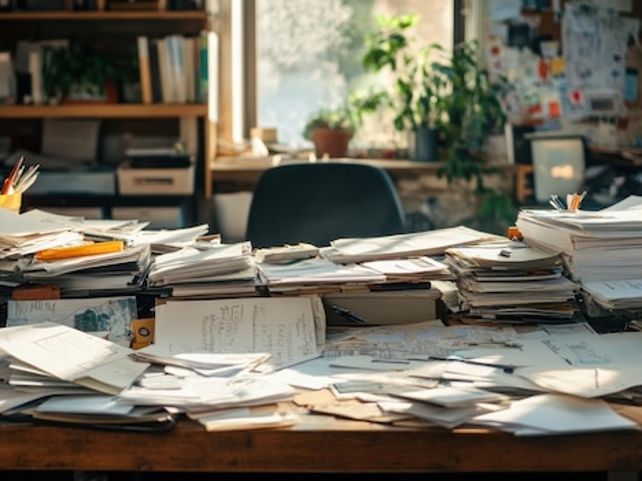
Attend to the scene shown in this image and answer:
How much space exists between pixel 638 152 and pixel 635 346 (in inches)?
116

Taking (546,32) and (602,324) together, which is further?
(546,32)

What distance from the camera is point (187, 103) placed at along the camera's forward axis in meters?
4.45

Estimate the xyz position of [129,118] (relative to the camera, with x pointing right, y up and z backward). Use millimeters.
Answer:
(-876, 559, -4806)

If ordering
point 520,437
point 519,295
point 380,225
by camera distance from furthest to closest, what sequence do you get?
point 380,225 > point 519,295 > point 520,437

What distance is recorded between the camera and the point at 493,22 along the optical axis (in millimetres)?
4781

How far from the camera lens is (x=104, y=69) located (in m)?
4.52

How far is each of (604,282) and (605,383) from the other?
44 centimetres

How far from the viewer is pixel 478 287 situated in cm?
207

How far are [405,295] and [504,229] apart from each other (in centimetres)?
261

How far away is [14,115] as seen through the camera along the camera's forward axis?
446cm

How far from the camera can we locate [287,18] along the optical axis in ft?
16.3

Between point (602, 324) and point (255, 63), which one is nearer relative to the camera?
point (602, 324)

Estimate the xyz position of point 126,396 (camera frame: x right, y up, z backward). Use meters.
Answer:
(-0.30, -0.24, -1.64)

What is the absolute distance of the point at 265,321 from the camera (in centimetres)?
199

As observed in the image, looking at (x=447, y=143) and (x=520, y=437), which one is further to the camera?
(x=447, y=143)

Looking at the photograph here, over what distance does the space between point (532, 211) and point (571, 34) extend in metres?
2.73

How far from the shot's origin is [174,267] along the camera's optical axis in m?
2.03

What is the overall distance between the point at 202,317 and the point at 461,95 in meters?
2.88

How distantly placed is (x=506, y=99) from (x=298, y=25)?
1.04m

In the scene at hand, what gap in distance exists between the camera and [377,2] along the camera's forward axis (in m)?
4.92

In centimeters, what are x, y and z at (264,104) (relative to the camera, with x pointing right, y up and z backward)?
(-27, 65, -502)

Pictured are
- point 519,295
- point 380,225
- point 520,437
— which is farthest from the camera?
point 380,225
